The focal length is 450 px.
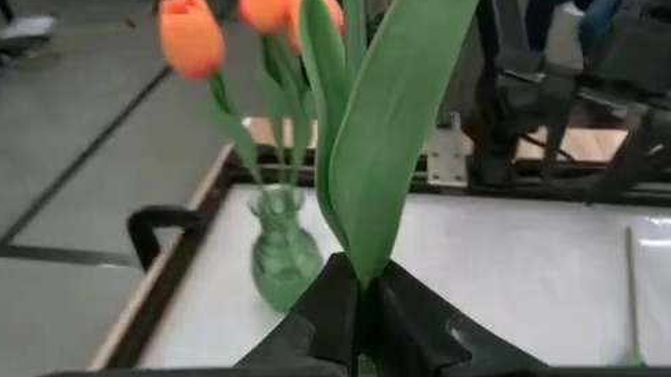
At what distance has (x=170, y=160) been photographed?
7.450 feet

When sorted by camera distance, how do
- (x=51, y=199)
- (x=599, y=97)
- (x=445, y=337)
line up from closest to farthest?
(x=445, y=337)
(x=599, y=97)
(x=51, y=199)

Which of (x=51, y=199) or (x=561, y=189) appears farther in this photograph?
(x=51, y=199)

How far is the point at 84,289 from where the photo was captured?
63.40 inches

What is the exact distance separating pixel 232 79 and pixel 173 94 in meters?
0.410

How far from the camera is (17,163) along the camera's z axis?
2.343 metres

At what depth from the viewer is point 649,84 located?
31.6cm

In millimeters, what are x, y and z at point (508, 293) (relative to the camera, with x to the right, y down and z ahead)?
(183, 111, 475)

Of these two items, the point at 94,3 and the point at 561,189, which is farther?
the point at 94,3

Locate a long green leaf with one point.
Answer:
(407, 86)

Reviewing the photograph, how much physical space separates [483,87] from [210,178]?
385mm

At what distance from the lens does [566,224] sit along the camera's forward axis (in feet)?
1.811

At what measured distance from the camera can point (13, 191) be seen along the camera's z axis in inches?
84.45

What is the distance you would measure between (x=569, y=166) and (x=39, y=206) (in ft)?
7.267

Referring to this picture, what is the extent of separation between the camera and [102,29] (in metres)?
4.007

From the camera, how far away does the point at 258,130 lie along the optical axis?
2.513ft

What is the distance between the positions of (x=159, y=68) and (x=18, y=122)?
38.87 inches

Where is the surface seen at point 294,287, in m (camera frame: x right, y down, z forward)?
(-0.040, 0.098, 0.439)
